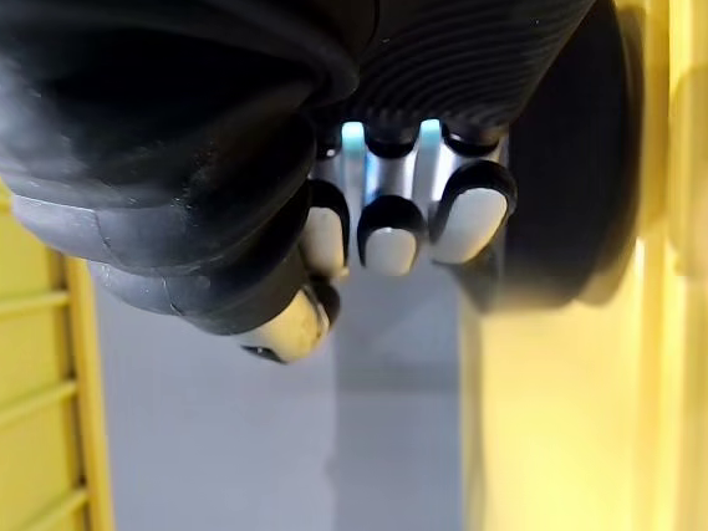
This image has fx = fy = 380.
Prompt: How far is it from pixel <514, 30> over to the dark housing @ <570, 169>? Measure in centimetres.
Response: ~12.2 centimeters

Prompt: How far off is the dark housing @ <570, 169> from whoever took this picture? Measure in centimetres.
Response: ~17.0 centimeters

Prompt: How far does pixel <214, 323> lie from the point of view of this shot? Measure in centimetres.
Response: ~8.0 centimeters

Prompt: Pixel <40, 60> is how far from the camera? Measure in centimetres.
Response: ~3.8 centimeters

